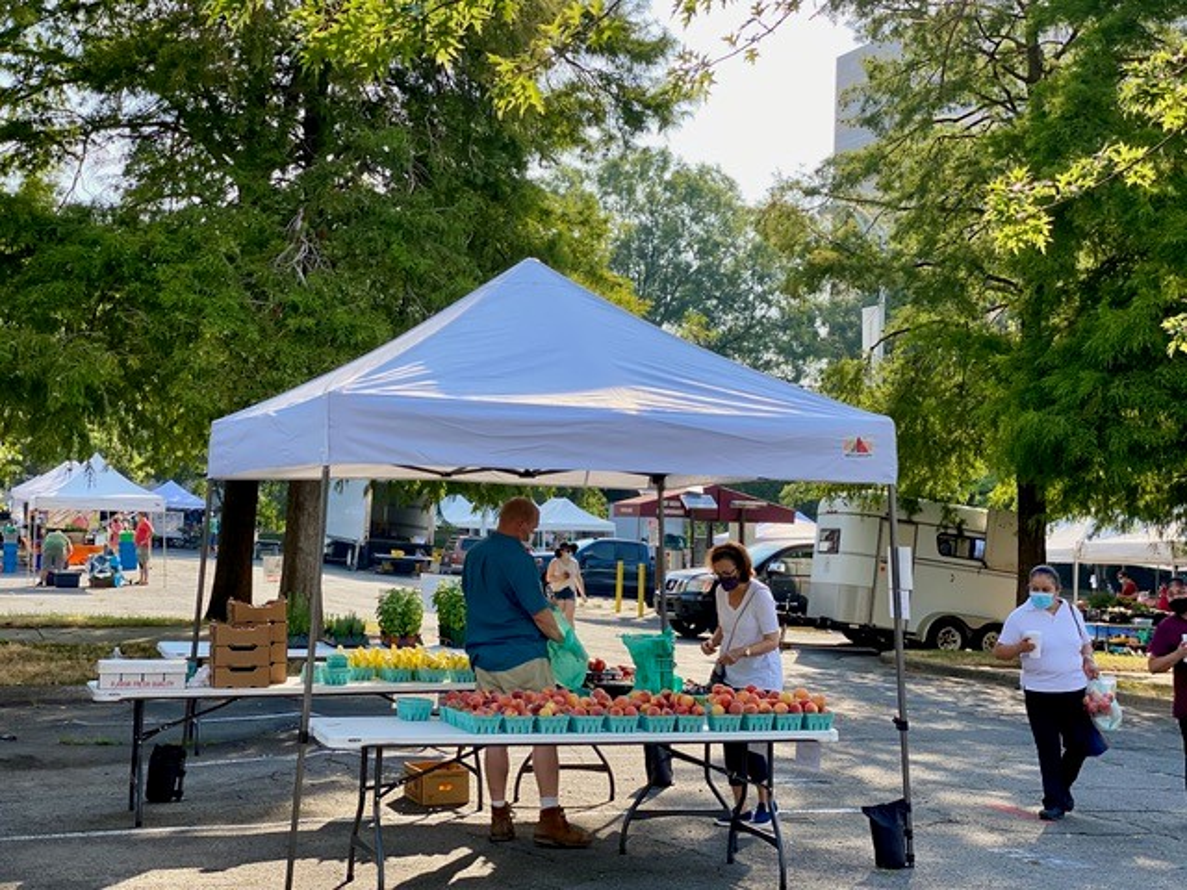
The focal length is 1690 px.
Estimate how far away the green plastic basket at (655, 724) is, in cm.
897.7
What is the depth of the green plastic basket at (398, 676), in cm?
1142.2
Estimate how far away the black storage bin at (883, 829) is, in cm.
942.2
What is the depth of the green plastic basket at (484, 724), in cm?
862.5
